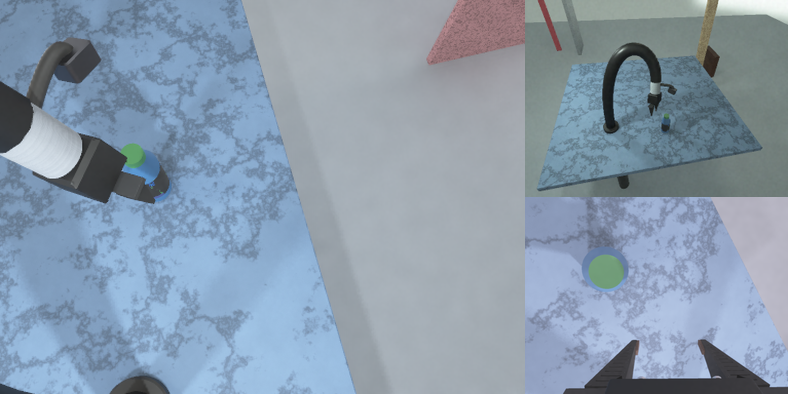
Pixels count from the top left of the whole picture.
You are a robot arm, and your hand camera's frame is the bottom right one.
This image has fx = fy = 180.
The surface at (568, 237) vs the bottle at (605, 269), which is nearer the lens?
bottle at (605, 269)
how about the surface at (705, 363), is it farther than 80 centimeters from the camera
No
what is distance of the surface at (591, 342) to the camera
[centimeters] Leave out the unit.
29.1
